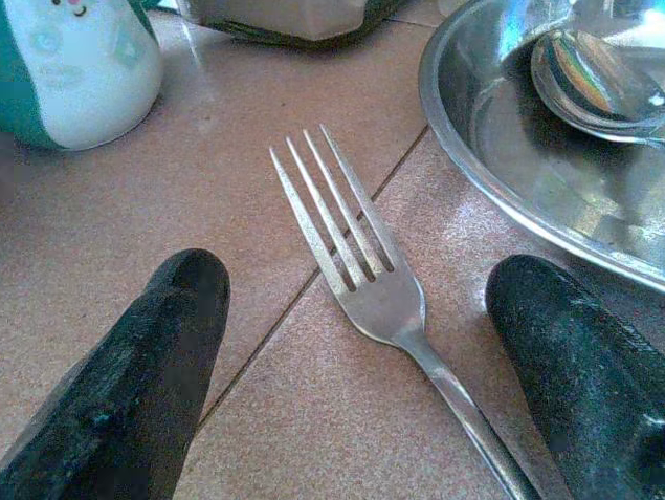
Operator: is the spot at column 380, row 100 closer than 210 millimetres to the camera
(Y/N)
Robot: Y.
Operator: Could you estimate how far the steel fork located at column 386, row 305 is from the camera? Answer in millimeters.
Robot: 113 millimetres.
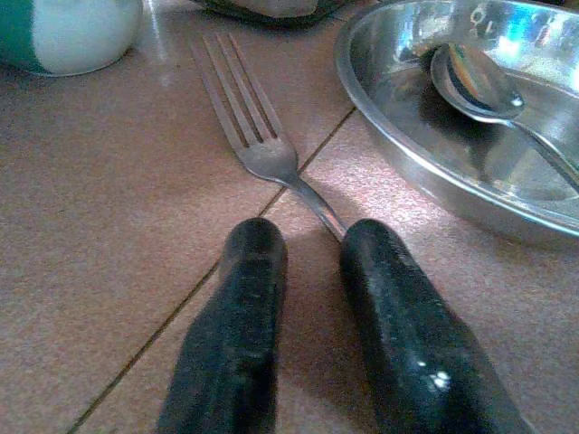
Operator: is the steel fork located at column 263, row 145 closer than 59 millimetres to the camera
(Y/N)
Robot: N.
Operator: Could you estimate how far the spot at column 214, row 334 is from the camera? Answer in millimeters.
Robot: 63 millimetres.
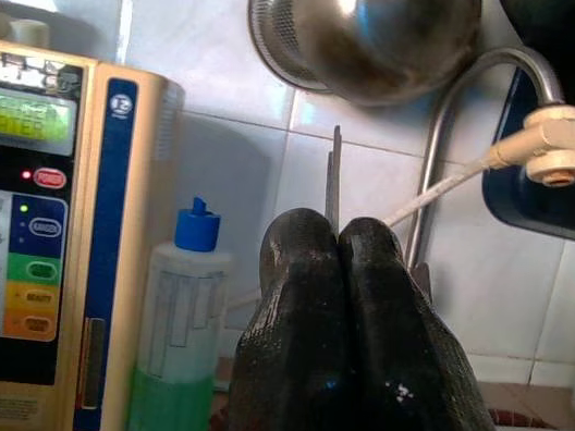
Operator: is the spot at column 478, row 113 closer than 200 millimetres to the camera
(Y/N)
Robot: N.
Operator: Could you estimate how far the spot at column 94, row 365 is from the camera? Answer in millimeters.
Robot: 312 millimetres.
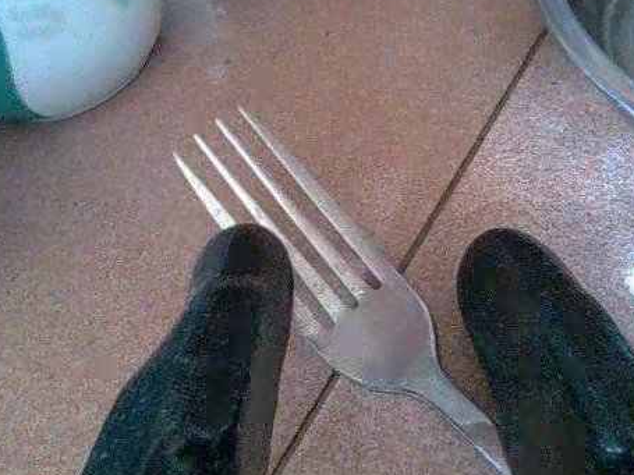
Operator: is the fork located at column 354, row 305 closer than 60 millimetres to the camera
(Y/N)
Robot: N.
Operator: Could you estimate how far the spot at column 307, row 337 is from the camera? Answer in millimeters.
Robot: 114 millimetres.
